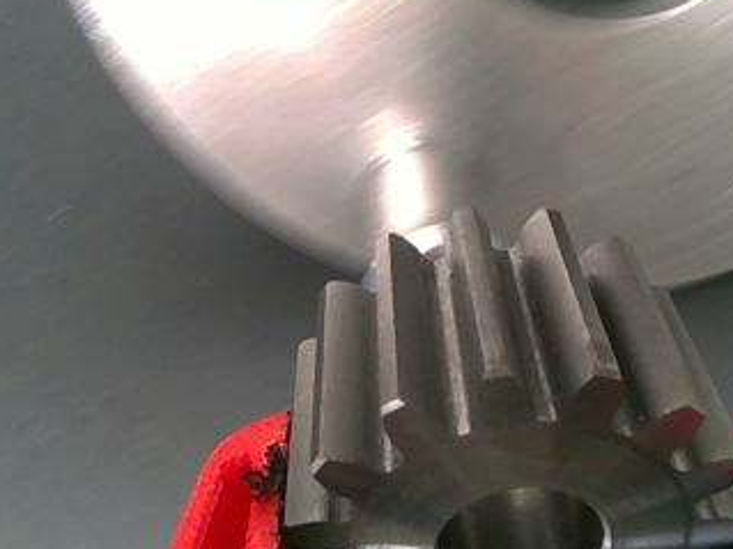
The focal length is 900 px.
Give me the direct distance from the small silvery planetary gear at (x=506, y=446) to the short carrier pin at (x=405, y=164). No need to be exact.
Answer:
6 centimeters
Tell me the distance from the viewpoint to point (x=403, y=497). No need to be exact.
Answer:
8 centimeters
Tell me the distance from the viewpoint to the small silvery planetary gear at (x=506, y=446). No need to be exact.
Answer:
7 centimeters
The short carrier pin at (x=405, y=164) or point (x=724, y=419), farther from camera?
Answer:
the short carrier pin at (x=405, y=164)
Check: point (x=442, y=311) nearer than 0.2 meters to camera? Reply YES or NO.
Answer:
YES
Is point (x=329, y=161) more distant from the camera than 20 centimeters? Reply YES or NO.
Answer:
NO
